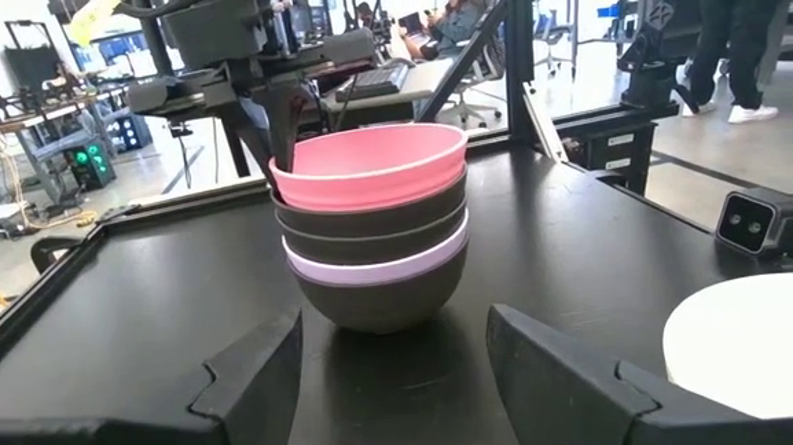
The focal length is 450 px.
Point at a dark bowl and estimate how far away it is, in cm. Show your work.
Location: (375, 308)
Edges: (312, 303), (456, 284)
Size in the image = √((456 - 312)² + (303 - 284)²) = 145 px
Real size ≈ 11.1 cm
Distance = focal length · real size / size in the image = 450 · 11.1 / 145 = 34.4 cm
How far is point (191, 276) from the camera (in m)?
0.542
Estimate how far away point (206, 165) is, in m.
3.903
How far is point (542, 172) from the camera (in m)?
0.628
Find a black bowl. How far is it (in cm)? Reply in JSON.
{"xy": [388, 247], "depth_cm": 29.8}
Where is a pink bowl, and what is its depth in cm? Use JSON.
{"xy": [375, 153], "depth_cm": 39.8}
